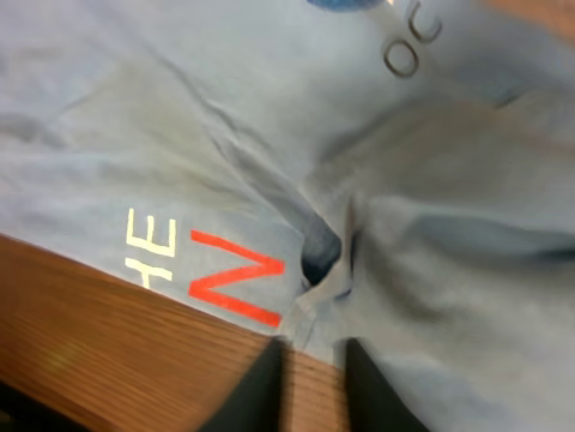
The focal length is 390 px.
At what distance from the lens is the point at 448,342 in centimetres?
17.0

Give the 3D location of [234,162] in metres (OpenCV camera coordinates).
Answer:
(-0.024, -0.025, 0.183)

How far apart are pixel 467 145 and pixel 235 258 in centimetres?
12.7

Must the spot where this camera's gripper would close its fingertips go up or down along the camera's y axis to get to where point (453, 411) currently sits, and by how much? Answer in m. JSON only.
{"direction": "down", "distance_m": 0.063}

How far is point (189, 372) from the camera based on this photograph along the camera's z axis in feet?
0.859

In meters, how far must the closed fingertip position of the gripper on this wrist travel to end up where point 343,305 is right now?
0.095

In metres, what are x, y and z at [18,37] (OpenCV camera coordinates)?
(-0.139, -0.092, 0.209)

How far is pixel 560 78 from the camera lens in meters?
0.138

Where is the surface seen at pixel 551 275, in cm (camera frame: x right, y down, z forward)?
(10.5, 2.4, 14.7)

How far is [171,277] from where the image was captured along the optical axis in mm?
234

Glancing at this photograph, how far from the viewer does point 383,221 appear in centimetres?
16.2

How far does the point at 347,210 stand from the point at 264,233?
0.155 feet

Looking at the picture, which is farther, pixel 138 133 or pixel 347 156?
pixel 138 133

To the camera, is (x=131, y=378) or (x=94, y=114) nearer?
(x=94, y=114)

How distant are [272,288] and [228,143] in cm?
7.9

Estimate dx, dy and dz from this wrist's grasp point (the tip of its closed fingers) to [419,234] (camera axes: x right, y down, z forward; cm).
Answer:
(4.9, -2.7, 6.4)

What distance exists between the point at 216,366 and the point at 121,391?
0.309 feet

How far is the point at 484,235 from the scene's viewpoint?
150 millimetres

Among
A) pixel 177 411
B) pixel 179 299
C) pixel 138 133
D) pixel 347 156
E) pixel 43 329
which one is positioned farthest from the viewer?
pixel 43 329

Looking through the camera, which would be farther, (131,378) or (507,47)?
(131,378)

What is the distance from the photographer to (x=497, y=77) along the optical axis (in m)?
0.145

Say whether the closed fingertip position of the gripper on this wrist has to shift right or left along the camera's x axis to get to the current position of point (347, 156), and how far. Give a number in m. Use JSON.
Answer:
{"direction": "right", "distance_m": 0.020}

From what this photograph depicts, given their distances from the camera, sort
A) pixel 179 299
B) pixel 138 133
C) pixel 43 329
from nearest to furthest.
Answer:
pixel 138 133, pixel 179 299, pixel 43 329

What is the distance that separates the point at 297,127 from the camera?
16.7 centimetres

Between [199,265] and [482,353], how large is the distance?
150mm

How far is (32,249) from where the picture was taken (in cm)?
27.9

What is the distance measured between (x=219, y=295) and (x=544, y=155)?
0.173m
